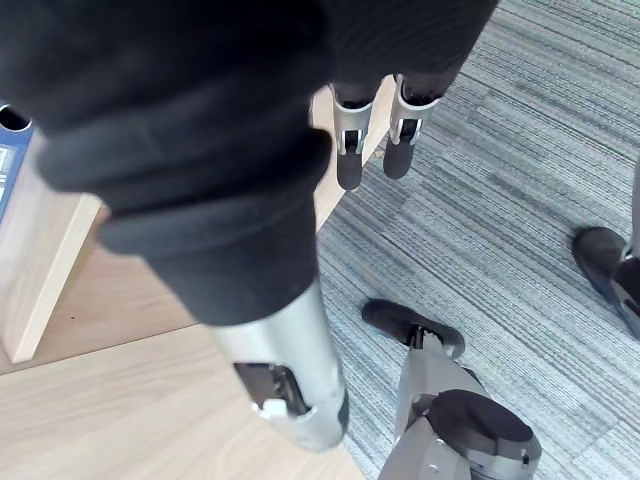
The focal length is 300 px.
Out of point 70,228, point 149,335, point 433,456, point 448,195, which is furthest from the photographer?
point 448,195

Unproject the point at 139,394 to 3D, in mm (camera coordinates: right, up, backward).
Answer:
(-211, -176, -371)

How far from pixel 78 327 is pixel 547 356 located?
68.6 centimetres

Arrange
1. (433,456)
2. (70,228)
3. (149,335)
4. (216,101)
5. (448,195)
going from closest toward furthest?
(216,101)
(433,456)
(70,228)
(149,335)
(448,195)

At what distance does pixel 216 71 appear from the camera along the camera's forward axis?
0.035m

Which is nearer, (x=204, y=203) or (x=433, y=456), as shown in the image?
(x=204, y=203)

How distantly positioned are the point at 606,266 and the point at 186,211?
596mm

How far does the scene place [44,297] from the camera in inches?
11.42

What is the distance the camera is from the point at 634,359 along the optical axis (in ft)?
1.428

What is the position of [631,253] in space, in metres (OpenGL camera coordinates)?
(0.362, -0.002, -0.336)

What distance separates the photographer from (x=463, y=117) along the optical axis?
21.31 inches

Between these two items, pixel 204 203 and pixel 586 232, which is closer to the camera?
pixel 204 203

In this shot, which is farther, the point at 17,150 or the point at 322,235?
the point at 322,235

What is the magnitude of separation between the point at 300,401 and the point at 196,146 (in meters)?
0.058

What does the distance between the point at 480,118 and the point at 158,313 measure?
2.084 ft

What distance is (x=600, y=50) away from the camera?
45.9 centimetres

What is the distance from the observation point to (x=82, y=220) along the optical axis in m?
0.269

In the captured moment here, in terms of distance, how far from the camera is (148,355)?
1.355 ft

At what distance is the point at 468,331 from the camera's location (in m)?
0.534

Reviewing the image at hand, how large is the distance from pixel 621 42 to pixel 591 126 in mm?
136

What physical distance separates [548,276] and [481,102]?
12.46 inches

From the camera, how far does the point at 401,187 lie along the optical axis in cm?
58.6

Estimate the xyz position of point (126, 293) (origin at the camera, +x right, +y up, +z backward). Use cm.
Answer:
(-28.5, -6.5, -46.6)
